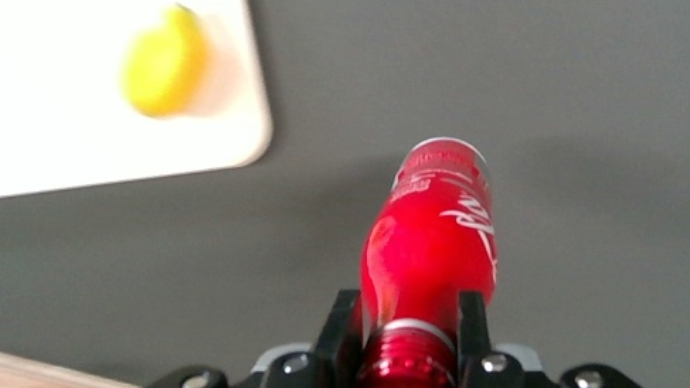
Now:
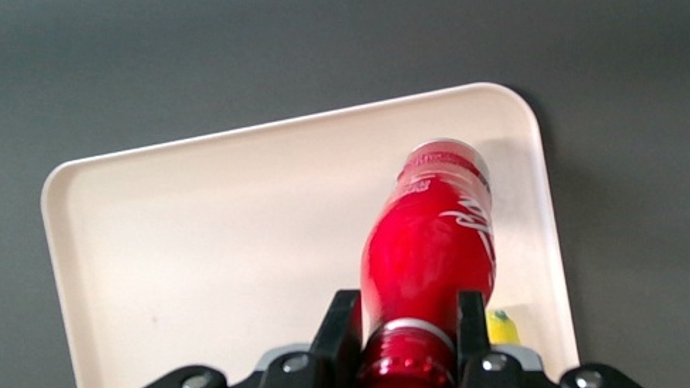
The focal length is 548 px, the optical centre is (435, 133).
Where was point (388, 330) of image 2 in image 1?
moved
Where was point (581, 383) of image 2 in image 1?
on the gripper
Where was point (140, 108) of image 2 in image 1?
out of view
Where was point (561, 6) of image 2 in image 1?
out of view
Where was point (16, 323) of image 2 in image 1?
out of view
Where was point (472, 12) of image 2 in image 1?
out of view
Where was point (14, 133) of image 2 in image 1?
out of view
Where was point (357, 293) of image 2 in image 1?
on the gripper
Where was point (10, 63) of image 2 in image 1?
out of view
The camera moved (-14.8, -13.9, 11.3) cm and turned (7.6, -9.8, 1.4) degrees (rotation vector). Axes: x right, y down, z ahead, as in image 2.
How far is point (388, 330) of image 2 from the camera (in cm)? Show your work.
Same point in image 1: it moved, so can't triangulate
Depth by eye ~ 13.6 cm
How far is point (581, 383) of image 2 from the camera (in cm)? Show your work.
Same point in image 1: it moves with the camera, so can't triangulate
Depth by eye ~ 10.0 cm
